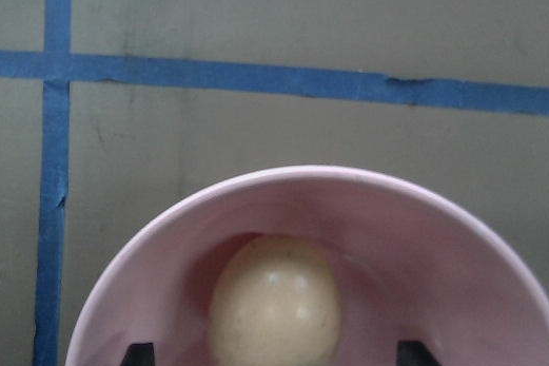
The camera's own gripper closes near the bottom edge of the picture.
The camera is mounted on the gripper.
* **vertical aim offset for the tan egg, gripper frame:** Up: 0.015 m.
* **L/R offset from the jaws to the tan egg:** Left: 0.001 m.
